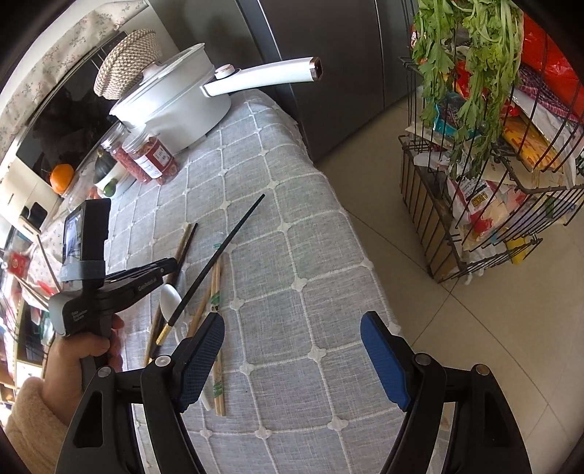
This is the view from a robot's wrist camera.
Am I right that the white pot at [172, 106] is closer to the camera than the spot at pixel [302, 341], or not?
No
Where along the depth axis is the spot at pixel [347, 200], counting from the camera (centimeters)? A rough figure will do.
Around 59 centimeters
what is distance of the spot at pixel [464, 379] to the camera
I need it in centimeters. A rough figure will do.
Around 6 centimeters
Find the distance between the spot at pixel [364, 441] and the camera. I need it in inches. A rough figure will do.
Around 6 inches
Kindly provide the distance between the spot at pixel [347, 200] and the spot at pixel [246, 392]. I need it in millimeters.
Around 531 millimeters
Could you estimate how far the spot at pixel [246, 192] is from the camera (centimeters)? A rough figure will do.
Around 29 centimeters
